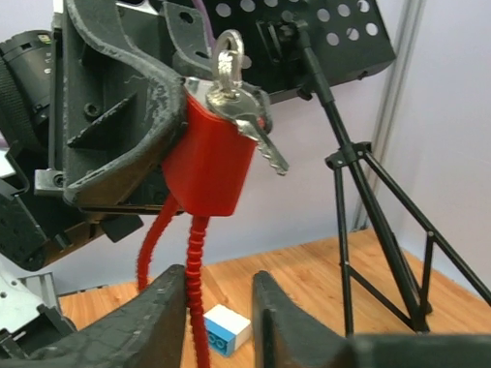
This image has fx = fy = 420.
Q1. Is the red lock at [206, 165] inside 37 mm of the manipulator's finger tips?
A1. No

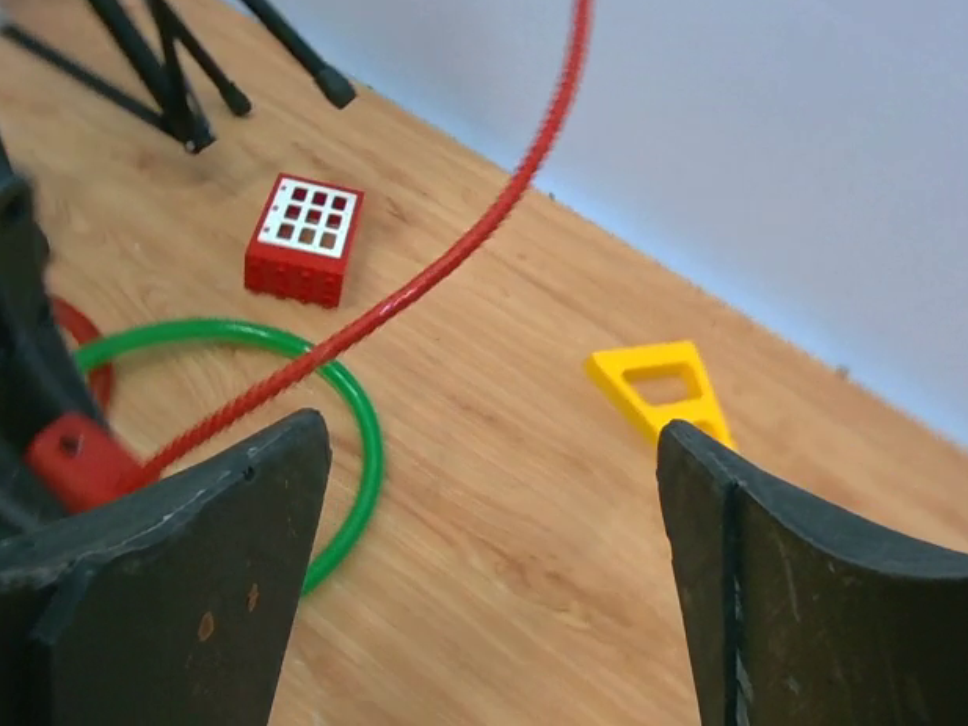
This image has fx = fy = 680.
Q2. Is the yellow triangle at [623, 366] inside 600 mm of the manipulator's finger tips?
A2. Yes

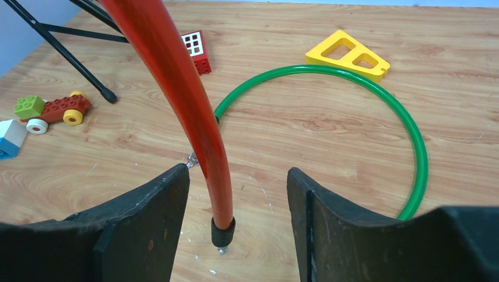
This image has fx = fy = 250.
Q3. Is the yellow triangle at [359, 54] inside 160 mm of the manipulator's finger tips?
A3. No

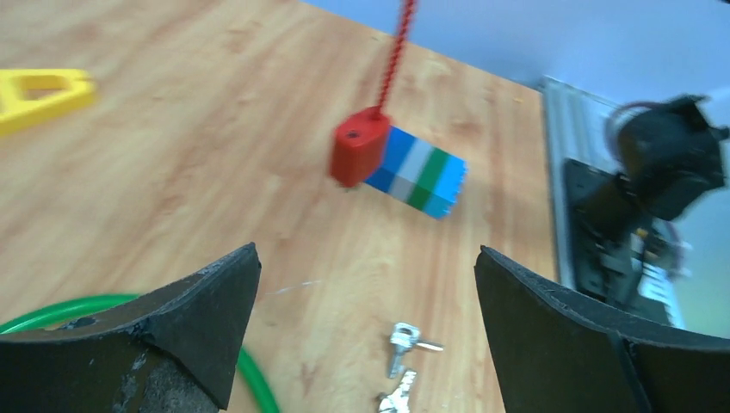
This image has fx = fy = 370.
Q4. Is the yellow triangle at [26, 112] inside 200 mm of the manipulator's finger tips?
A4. No

